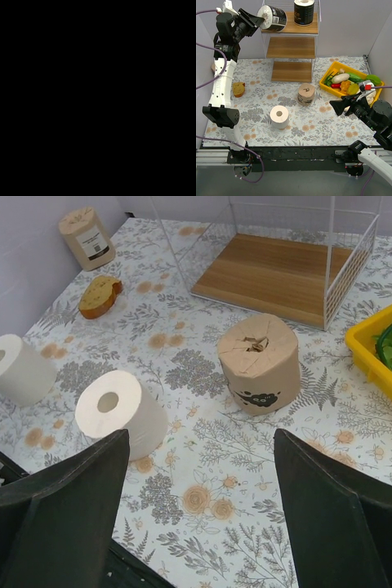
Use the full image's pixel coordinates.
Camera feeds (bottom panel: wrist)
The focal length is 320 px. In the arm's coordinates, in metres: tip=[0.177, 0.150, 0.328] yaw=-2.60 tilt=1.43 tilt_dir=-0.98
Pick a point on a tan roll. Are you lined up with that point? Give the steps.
Tan roll: pixel (260, 363)
Spot straight below the gripper: (277, 535)
Gap right in the picture: about 0.011 m, after correcting for the viewing angle (in raw pixels, the point is left of the landing spot)
Gap up in the picture: about 0.189 m
Picture right, in the arm's axes = (cos(yaw), sin(yaw)) = (cos(-2.60), sin(-2.60)) = (-0.857, -0.516)
Picture up, in the arm's axes = (-sin(yaw), cos(yaw)) = (0.516, -0.857)
Move = gap right * picture right + gap up * picture up = 0.011 * (-0.857, -0.516) + 0.189 * (0.516, -0.857) = (0.088, -0.168) m
New position = tip + move = (0.177, 0.150) + (0.088, -0.168) = (0.265, -0.018) m
Distance to move = sqrt(0.088^2 + (-0.168)^2) = 0.190 m
Lined up (within 0.02 m)? 0.190 >= 0.02, so no
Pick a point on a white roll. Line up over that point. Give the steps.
White roll: pixel (117, 410)
Spot straight below the gripper: (277, 535)
Gap right in the picture: about -0.193 m
Gap up in the picture: about 0.158 m
Picture right, in the arm's axes = (cos(yaw), sin(yaw)) = (cos(-2.60), sin(-2.60)) = (-0.857, -0.516)
Picture up, in the arm's axes = (-sin(yaw), cos(yaw)) = (0.516, -0.857)
Move = gap right * picture right + gap up * picture up = -0.193 * (-0.857, -0.516) + 0.158 * (0.516, -0.857) = (0.247, -0.036) m
New position = tip + move = (0.177, 0.150) + (0.247, -0.036) = (0.424, 0.114) m
Distance to move = sqrt(0.247^2 + (-0.036)^2) = 0.250 m
Lined up to begin with (within 0.02 m)? 0.250 >= 0.02, so no
